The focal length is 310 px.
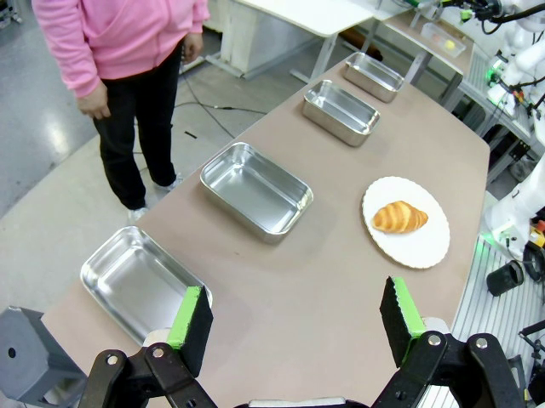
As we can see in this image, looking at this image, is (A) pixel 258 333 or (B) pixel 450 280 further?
(B) pixel 450 280

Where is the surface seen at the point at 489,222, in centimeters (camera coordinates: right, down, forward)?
(72.2, 4.6, 85.3)

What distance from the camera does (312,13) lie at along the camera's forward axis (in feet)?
3.71

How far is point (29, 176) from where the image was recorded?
1.41 metres

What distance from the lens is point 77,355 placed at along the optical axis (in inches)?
14.19

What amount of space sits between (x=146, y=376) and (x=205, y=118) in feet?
6.39

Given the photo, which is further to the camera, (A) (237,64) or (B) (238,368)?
(A) (237,64)

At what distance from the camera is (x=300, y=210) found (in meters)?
0.54

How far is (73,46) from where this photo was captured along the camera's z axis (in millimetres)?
535

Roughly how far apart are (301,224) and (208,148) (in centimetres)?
133.2

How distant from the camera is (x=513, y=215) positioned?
0.75 metres

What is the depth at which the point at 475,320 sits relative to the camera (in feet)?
2.28

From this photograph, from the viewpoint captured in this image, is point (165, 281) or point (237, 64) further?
point (237, 64)

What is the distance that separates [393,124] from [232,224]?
1.843 feet

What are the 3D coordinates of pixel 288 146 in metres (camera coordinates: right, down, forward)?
(0.035, -0.137, 0.672)

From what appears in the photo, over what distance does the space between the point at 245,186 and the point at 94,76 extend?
0.48 meters

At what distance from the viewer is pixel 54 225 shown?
52.47 inches

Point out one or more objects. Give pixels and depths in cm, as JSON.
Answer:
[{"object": "croissant", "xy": [400, 218], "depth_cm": 57.2}]
